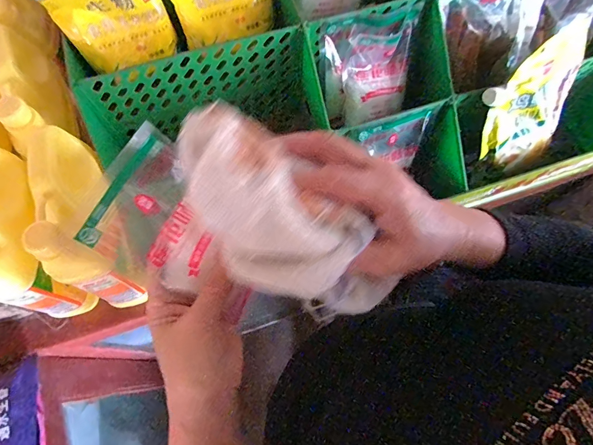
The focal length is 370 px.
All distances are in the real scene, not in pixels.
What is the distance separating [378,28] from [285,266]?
13.26 inches

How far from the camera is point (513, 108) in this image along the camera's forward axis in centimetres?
46.1

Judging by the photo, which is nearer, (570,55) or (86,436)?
(570,55)

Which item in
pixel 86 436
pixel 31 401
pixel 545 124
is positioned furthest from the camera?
pixel 86 436

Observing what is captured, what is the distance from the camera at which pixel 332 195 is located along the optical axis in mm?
232

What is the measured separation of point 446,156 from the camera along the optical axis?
487 mm

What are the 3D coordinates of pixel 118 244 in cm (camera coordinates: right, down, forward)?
(-13.2, 1.7, 27.4)

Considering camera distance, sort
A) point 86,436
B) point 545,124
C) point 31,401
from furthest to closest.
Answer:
point 86,436, point 545,124, point 31,401

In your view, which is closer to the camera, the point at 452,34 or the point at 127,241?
the point at 127,241

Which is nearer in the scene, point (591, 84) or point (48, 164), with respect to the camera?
point (48, 164)

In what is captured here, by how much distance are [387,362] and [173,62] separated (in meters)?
0.391

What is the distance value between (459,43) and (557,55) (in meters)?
0.108

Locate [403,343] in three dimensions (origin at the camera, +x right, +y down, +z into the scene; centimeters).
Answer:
(11.2, 12.7, 39.9)

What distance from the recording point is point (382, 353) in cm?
40.0

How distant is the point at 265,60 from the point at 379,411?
0.401 meters

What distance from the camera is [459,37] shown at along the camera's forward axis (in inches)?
17.95

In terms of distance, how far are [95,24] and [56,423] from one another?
494 millimetres

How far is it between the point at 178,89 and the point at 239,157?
29.4 centimetres

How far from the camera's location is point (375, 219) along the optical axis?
0.807 feet

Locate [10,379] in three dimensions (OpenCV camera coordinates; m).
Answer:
(-0.332, 0.182, 0.426)

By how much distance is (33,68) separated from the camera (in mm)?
418

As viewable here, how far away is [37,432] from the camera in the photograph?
42.8 cm

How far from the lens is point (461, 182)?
0.490m
